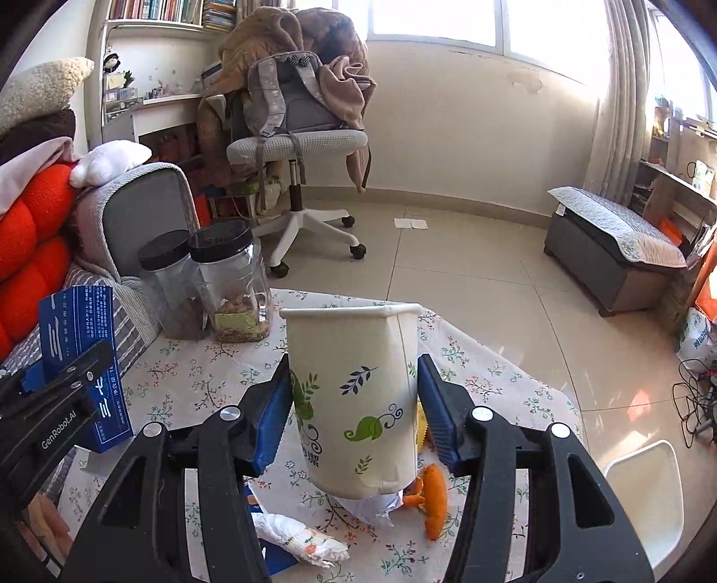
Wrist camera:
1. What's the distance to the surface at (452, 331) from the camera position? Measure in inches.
About 16.6 inches.
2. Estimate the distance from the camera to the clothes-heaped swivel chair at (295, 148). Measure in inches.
About 28.7 inches.
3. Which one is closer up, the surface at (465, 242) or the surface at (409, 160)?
The surface at (465, 242).
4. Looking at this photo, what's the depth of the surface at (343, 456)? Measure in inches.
About 3.5 inches.
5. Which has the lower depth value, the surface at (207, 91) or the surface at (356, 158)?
The surface at (207, 91).
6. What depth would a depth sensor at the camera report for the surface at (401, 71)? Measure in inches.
About 46.3 inches.
